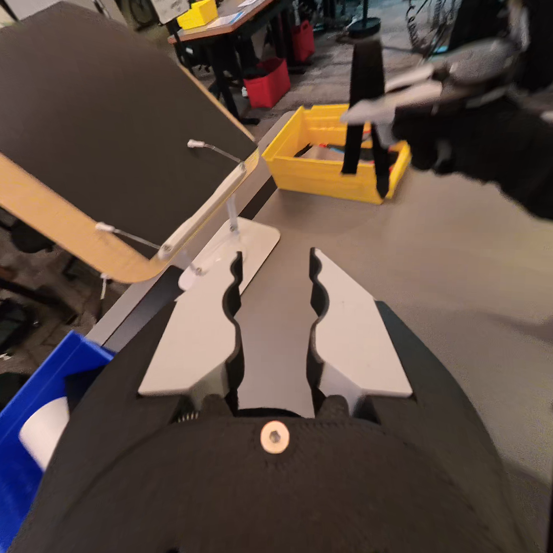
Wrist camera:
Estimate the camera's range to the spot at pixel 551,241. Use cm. Approx. 37.7 centimeters.
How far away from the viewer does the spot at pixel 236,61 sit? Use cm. Approx. 234.0 centimeters.
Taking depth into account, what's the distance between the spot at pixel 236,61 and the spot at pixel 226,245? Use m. Approx. 2.775 meters.
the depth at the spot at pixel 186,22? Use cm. Approx. 194.2 centimeters.
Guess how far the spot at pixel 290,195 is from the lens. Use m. Approx. 0.596 meters.
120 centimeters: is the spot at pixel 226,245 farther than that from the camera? No.
